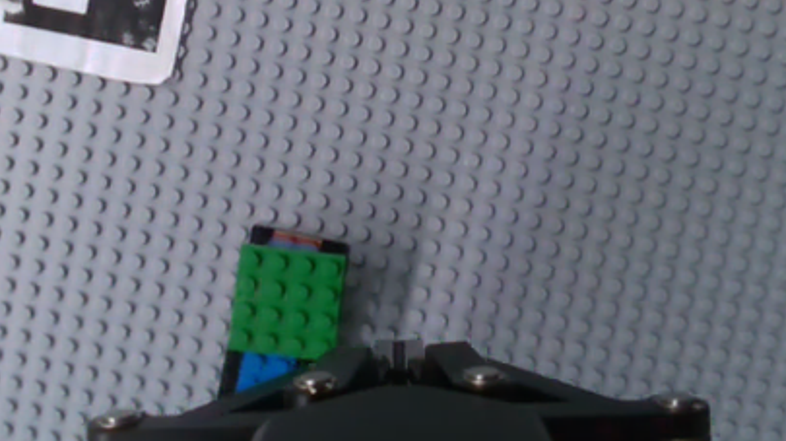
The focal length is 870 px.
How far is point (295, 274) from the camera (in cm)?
26.6
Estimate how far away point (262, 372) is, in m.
0.271
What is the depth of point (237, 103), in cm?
29.2
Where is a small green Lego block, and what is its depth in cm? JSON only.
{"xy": [290, 280], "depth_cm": 26.6}
